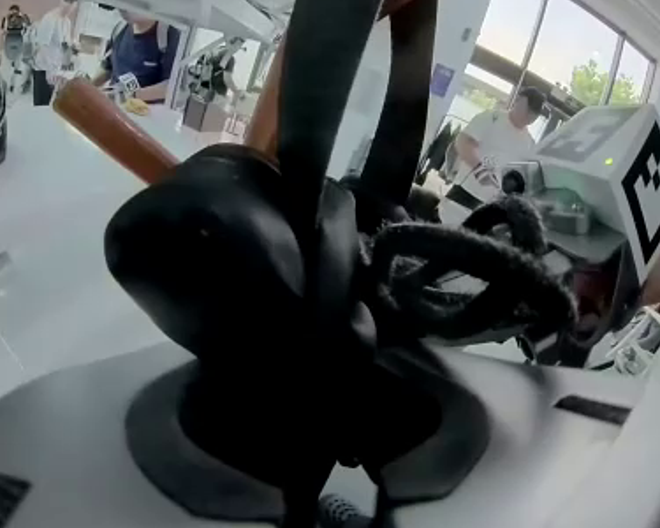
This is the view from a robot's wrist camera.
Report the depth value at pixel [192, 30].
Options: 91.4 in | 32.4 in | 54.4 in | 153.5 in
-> 32.4 in
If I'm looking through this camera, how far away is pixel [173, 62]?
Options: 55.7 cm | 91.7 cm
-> 91.7 cm
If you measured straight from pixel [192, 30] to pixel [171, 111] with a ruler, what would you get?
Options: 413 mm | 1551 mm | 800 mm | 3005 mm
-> 413 mm
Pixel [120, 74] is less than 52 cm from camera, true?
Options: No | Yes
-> No
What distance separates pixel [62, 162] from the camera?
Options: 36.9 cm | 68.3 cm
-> 36.9 cm
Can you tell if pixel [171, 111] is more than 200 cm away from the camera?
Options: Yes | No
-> No
